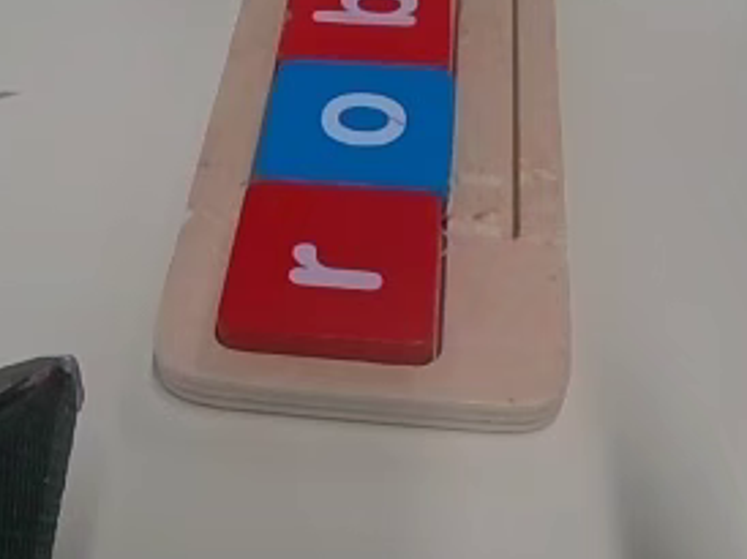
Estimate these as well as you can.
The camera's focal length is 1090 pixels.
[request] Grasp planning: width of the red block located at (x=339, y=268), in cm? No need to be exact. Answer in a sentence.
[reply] The breadth of the red block located at (x=339, y=268) is about 3 cm.
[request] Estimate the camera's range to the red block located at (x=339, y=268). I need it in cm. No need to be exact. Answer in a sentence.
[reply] The red block located at (x=339, y=268) is at a depth of 16 cm.
